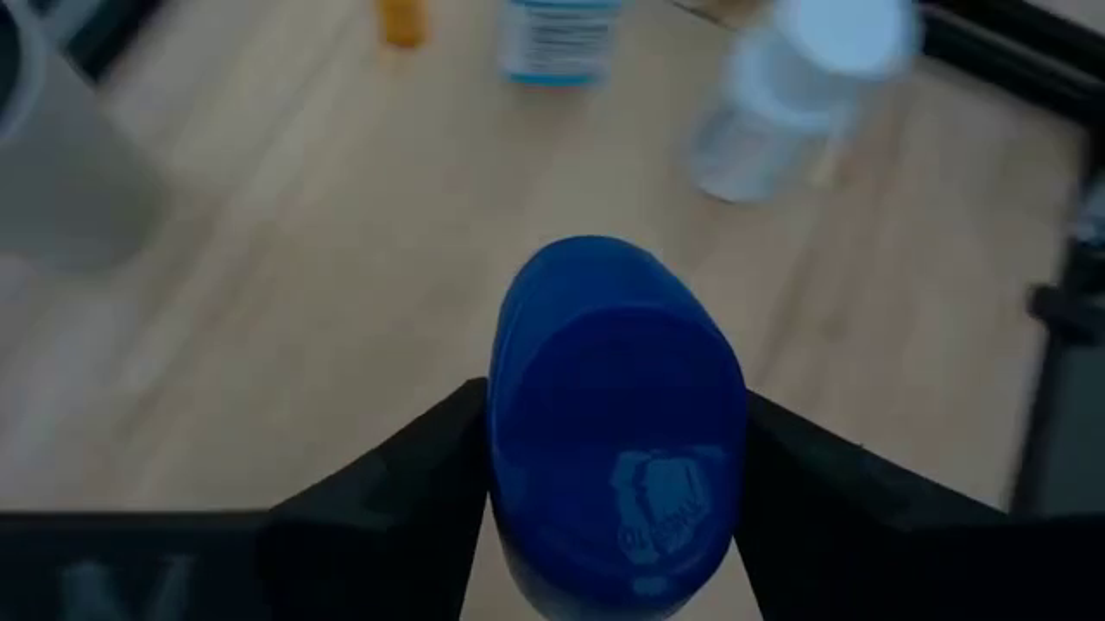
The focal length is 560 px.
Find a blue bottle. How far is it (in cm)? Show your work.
Pixel: (615, 399)
Endpoints: (489, 427), (743, 427)
Size in pixels = 743 - 489 = 254 px
Real size ≈ 3.9 cm
Distance = focal length × real size / size in pixels = 560 × 3.9 / 254 = 8.6 cm
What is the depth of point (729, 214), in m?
0.26
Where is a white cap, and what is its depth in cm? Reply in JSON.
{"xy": [841, 43], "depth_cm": 17.9}
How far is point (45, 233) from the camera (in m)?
0.30
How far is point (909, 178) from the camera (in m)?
0.45
